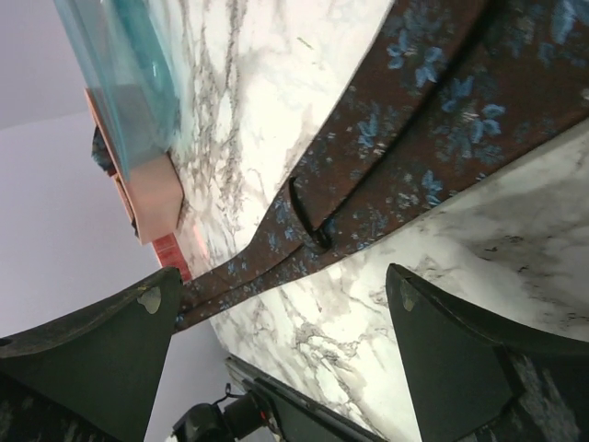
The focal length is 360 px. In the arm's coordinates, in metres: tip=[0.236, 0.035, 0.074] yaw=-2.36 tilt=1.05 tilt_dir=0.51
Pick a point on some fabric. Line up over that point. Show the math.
Fabric: at (438, 108)
Spot straight below the gripper: (383, 228)
Gap right in the picture ~ 0.017 m
Gap up in the picture ~ 0.062 m
Picture right, in the arm's axes = (cos(yaw), sin(yaw)) = (cos(-2.36), sin(-2.36)) = (-0.710, -0.704)
Picture up, in the arm's axes = (-sin(yaw), cos(yaw)) = (0.704, -0.710)
Move = gap right * picture right + gap up * picture up = 0.017 * (-0.710, -0.704) + 0.062 * (0.704, -0.710) = (0.032, -0.056) m
Target = tip + move = (0.236, 0.035) + (0.032, -0.056) = (0.268, -0.021) m
Distance to move = sqrt(0.032**2 + (-0.056)**2) = 0.064 m
Lined up to begin with (within 0.02 m)? 0.064 >= 0.02, so no
